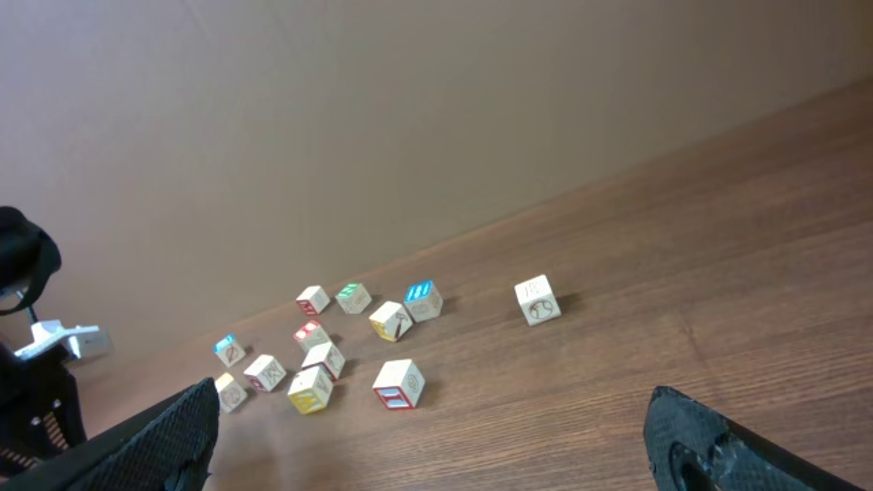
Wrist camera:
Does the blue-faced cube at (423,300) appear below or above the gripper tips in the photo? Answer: above
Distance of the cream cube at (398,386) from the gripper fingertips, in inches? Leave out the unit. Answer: 11.2
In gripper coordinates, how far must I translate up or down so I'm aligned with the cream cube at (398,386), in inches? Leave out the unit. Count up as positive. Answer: -7.4
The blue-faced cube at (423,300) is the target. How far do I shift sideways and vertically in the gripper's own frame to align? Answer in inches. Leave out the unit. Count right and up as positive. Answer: [-0.5, -7.1]
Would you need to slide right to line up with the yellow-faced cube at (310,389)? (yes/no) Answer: no
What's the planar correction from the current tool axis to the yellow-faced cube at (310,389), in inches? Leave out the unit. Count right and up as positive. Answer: [-4.7, -9.1]
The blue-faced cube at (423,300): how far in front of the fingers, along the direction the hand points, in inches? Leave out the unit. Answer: 13.2
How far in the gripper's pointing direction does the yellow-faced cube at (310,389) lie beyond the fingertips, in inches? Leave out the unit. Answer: 10.0
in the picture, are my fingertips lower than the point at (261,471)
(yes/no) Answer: no
